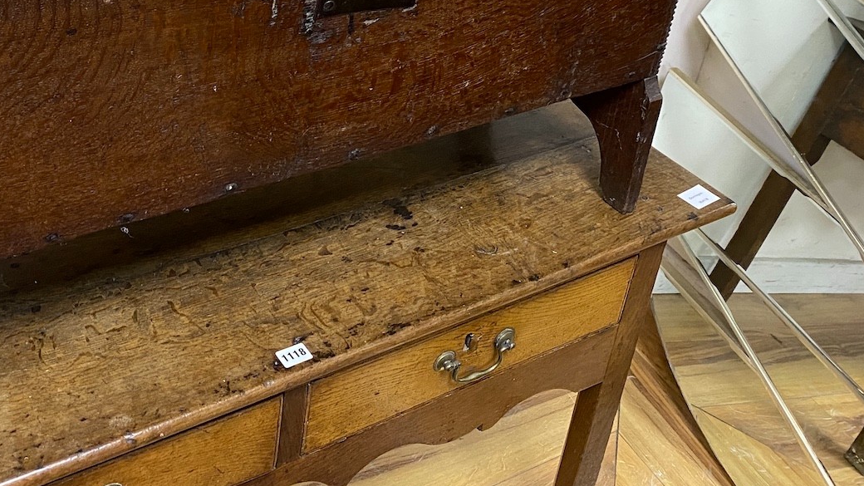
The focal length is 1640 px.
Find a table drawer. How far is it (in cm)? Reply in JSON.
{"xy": [419, 357], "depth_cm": 166.9}
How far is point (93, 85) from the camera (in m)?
1.38
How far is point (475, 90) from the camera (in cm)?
160.2
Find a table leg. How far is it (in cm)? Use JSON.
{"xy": [607, 390], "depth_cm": 192.0}
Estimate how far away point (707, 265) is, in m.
2.41
